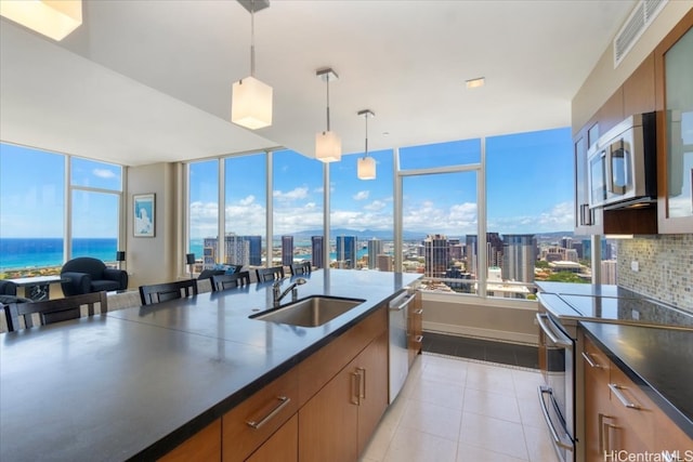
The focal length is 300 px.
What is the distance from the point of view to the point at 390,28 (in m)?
1.98

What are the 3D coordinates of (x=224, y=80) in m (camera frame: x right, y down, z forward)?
(-1.07, -1.32, 2.64)

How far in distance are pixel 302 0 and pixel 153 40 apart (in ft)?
3.64

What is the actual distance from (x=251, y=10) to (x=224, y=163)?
5.00 metres

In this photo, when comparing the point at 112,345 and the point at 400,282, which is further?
the point at 400,282

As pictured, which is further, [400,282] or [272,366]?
[400,282]

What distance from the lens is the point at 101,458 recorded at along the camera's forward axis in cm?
59

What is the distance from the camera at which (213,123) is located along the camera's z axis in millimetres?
4316

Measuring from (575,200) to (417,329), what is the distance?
1854 millimetres

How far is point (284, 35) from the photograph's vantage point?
6.70 ft

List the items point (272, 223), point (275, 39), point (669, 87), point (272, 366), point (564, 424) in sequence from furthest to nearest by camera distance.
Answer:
point (272, 223), point (275, 39), point (564, 424), point (669, 87), point (272, 366)

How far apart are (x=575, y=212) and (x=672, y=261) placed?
805mm

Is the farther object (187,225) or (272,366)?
(187,225)

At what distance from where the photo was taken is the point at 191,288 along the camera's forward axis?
7.83 feet

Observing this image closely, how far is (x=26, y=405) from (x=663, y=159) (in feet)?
8.08

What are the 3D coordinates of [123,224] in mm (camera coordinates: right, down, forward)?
(-5219, -152, 7066)

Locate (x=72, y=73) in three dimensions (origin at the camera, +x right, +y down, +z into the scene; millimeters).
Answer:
(-2620, -1509, 2875)

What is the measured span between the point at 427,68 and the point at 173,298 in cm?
266

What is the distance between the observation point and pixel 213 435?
0.80 m

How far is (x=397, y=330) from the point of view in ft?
7.91

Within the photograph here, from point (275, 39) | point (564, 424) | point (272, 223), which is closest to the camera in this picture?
point (564, 424)

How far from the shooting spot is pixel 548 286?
8.76 ft

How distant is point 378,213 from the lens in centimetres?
500
